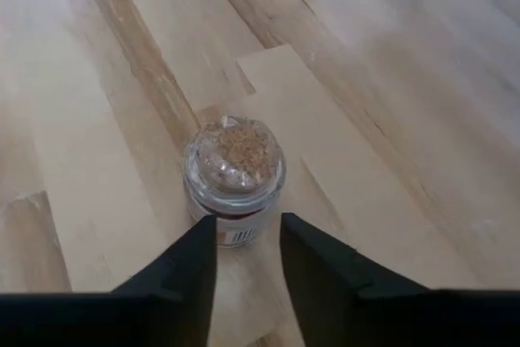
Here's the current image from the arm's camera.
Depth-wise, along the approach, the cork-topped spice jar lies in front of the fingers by 7 mm.
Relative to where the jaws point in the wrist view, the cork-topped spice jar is 22 mm up.
